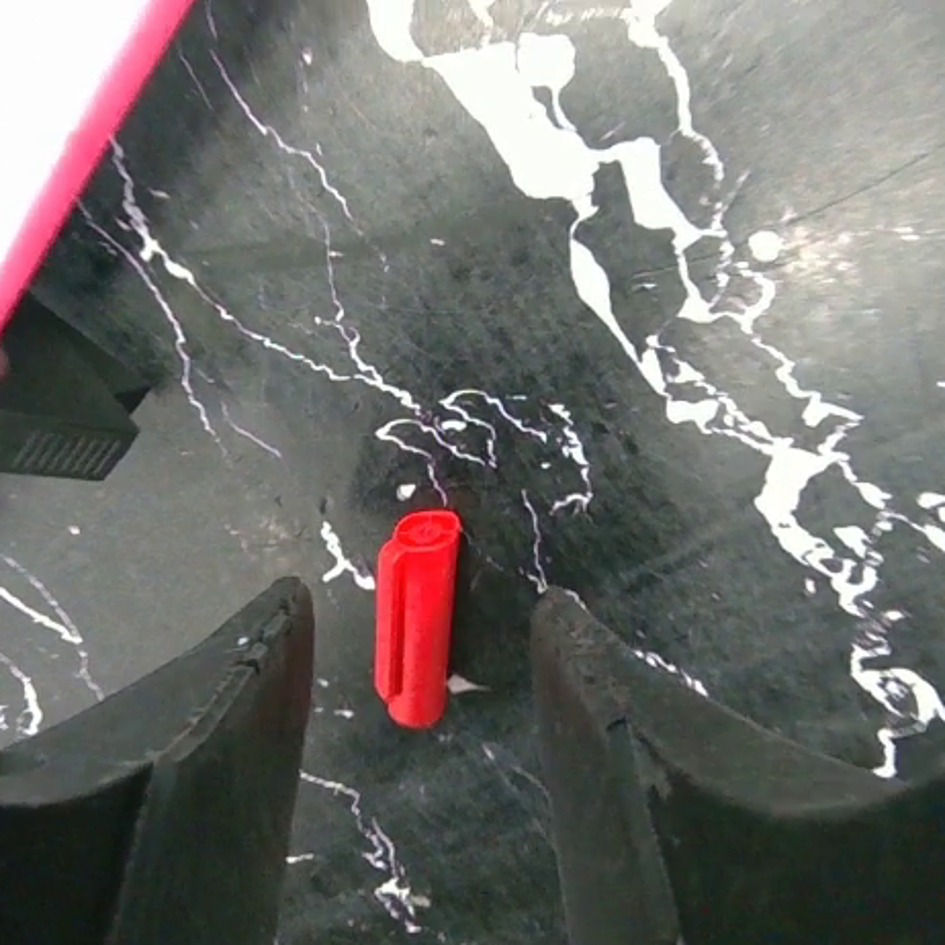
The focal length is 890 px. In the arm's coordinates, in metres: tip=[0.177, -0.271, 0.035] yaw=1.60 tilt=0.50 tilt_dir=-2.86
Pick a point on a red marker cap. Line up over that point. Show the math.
Red marker cap: at (416, 616)
Where the gripper would land: (424, 581)
Error right in the image ≈ -0.001 m
Error up in the image ≈ -0.007 m
Image right, in the arm's axes = (cos(yaw), sin(yaw)) = (cos(1.60), sin(1.60)) = (-0.029, 1.000)
Image up, in the arm's axes = (-sin(yaw), cos(yaw)) = (-1.000, -0.029)
Move = error right × image right + error up × image up = -0.001 × (-0.029, 1.000) + (-0.007) × (-1.000, -0.029) = (0.007, -0.001) m
New position = tip + move = (0.177, -0.271) + (0.007, -0.001) = (0.184, -0.272) m
Distance to move = √(0.007² + (-0.001)²) = 0.007 m
Already lined up (within 0.02 m)? 0.007 < 0.02, so yes
